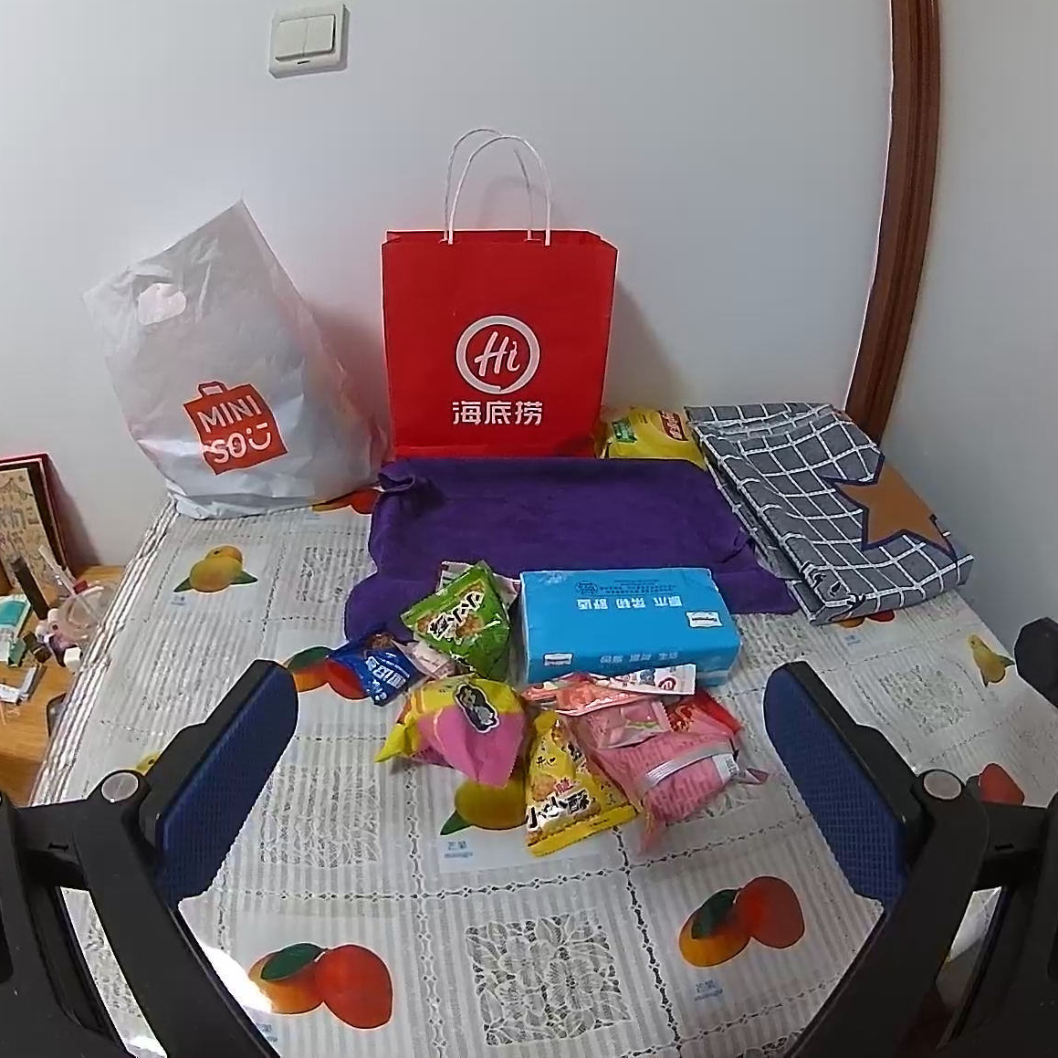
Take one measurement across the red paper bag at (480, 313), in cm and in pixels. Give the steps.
True size ~ 22.5 cm
Edges: (383, 313), (611, 313)
Apparent size = 611 - 383 = 228 px
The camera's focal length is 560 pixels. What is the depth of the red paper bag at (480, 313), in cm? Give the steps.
Depth = focal length * true size / apparent size = 560 * 22.5 / 228 = 55.3 cm
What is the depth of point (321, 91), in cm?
46.3
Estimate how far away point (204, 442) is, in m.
0.499
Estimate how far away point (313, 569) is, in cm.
49.5
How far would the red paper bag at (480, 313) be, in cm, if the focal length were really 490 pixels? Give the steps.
Depth = focal length * true size / apparent size = 490 * 22.5 / 228 = 48.4 cm
